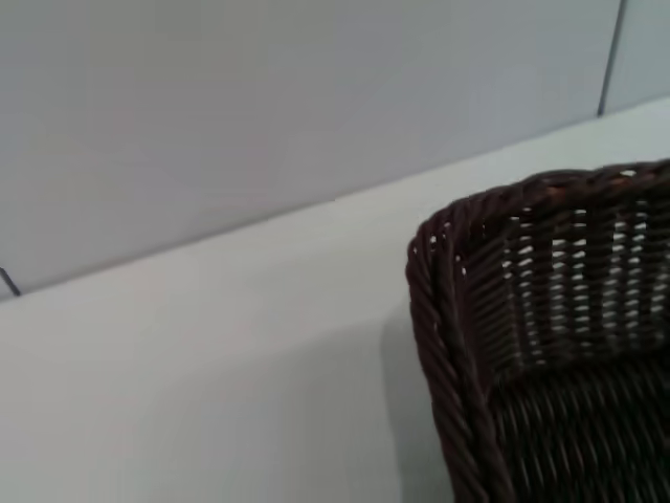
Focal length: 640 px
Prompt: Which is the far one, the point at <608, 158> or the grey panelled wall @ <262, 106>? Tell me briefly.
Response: The point at <608, 158> is farther.

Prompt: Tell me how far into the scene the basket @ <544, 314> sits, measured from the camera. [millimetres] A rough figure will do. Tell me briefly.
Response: 362 mm, roughly.

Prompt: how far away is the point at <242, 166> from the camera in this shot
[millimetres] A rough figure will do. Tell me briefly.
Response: It's roughly 439 mm from the lens.

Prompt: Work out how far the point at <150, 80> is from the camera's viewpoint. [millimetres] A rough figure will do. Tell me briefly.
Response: That's 371 mm.

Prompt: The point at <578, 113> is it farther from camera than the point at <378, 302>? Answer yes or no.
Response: yes

